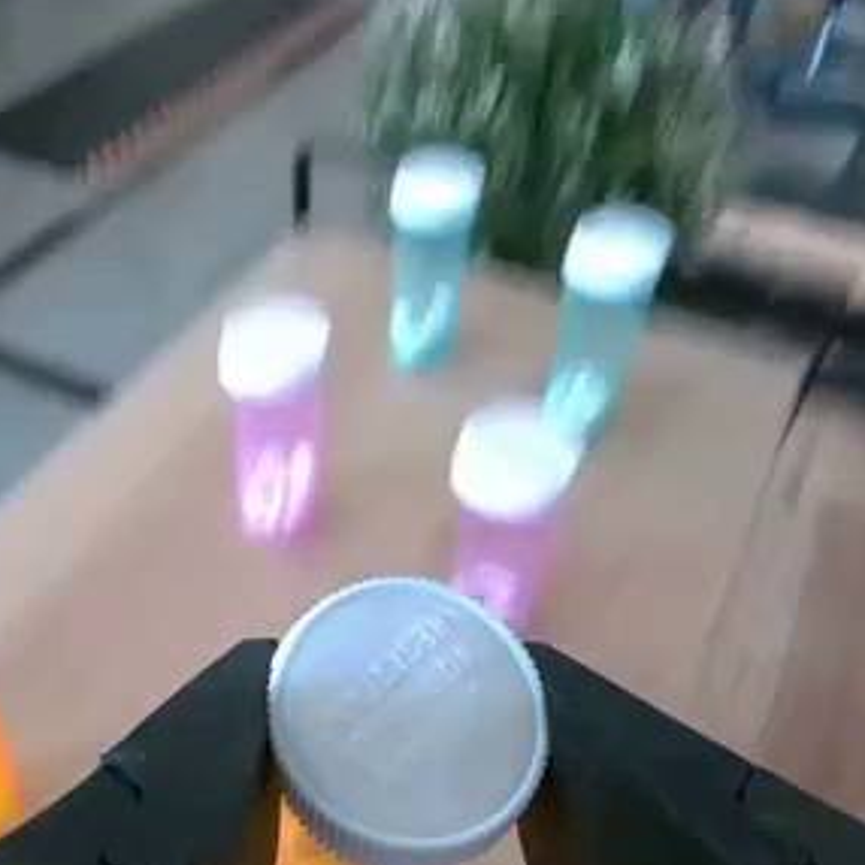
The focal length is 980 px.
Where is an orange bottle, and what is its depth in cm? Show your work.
Position in the image: (361, 799)
Edges: (285, 771), (539, 771)
Apparent size = 539 - 285 = 254 px
Real size ≈ 2.3 cm
Depth = focal length × real size / apparent size = 980 × 2.3 / 254 = 8.9 cm
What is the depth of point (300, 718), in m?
0.09
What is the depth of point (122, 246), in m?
2.23
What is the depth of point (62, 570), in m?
0.27
